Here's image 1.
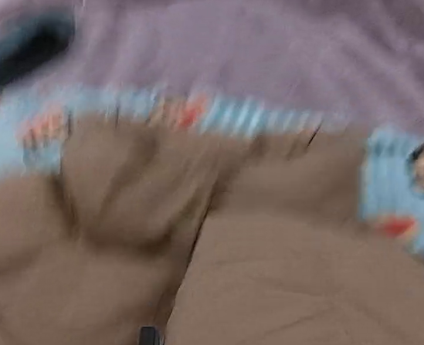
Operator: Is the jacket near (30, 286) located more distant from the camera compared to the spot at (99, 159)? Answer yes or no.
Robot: No
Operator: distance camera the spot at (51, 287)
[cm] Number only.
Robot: 20.3
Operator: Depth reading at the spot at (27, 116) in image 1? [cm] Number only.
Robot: 38.5
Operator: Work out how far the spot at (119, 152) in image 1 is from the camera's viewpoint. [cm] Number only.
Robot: 24.2
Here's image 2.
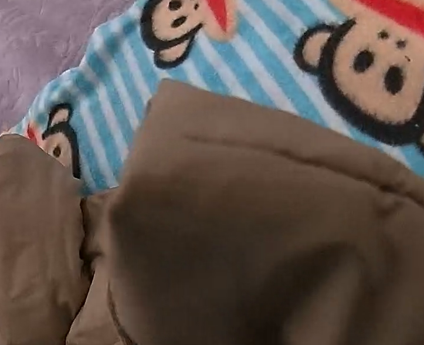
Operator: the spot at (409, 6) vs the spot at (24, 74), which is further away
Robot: spot at (24, 74)
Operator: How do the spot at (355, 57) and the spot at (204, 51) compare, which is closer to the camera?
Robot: spot at (355, 57)
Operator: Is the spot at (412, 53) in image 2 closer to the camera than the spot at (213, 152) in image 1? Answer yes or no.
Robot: Yes
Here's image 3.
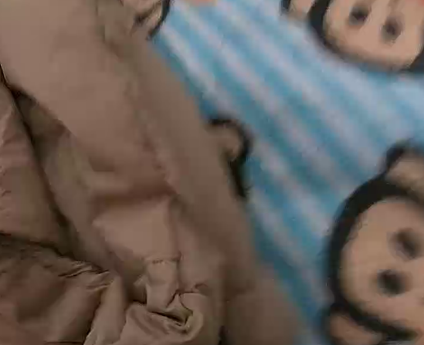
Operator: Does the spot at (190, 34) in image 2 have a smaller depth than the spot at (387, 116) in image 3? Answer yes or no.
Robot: No
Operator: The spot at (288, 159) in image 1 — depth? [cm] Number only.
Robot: 24.2
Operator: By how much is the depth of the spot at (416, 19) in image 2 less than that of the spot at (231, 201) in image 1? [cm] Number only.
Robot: 9.2
